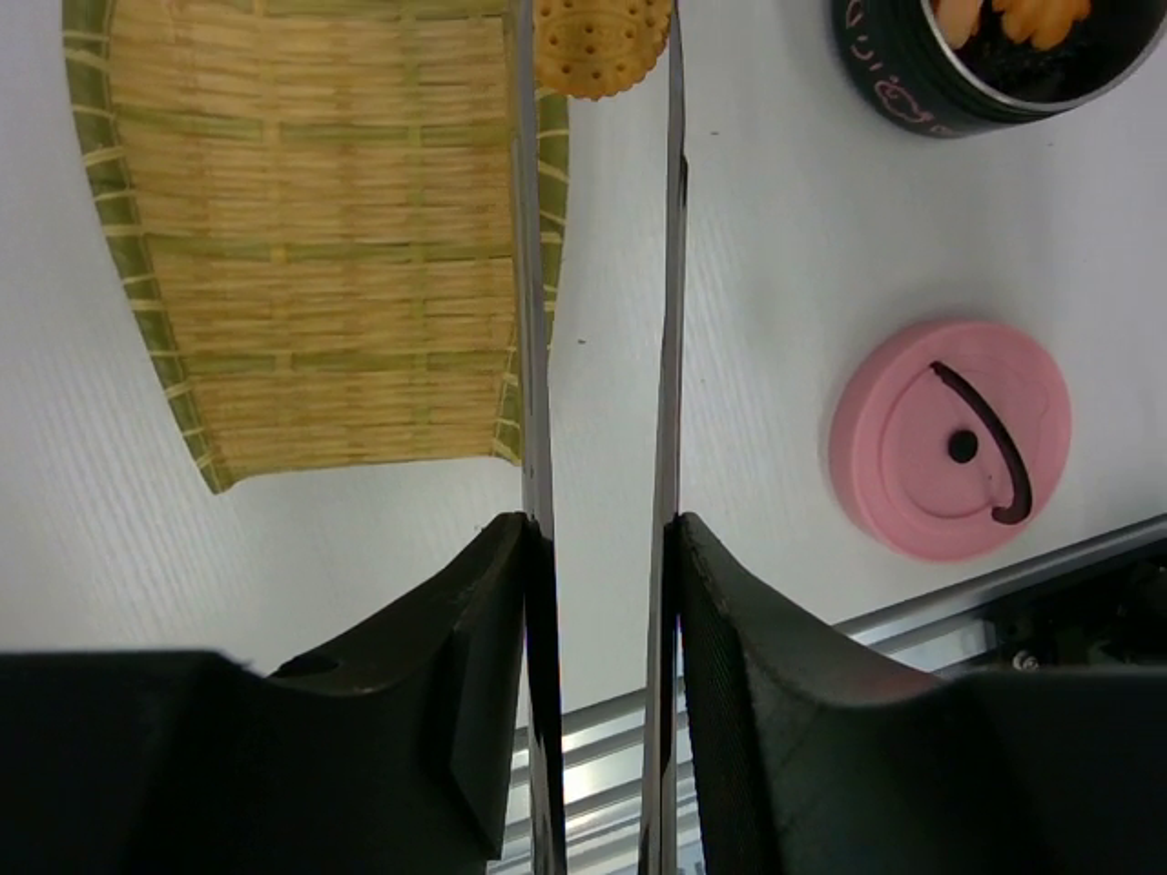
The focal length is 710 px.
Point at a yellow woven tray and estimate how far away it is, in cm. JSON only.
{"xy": [310, 237], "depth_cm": 28.0}
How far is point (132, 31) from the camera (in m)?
0.241
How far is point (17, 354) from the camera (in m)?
0.278
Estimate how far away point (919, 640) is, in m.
0.389
